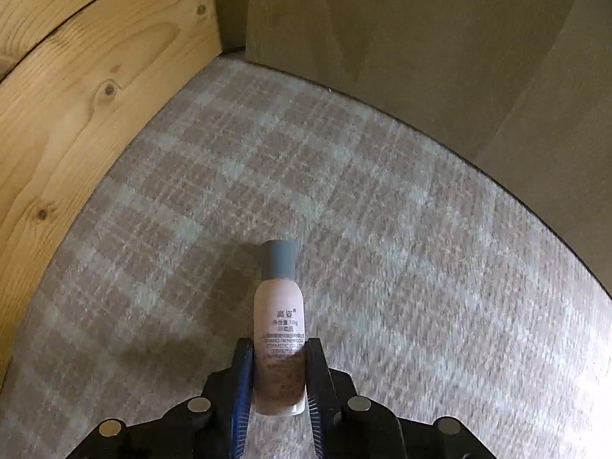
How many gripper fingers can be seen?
Two gripper fingers can be seen.
How long would the small beige cosmetic bottle at <278, 299> be if I held it up to a ruler? Answer in millimetres.
around 70 millimetres
Is the width of the small beige cosmetic bottle at <278, 299> above 45 millimetres?
No
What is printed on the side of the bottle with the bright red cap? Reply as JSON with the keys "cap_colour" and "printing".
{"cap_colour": "grey-blue, not bright red", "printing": "small dark lettering, including Chinese characters"}
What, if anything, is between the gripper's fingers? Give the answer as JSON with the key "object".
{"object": "a small pinkish-beige bottle"}
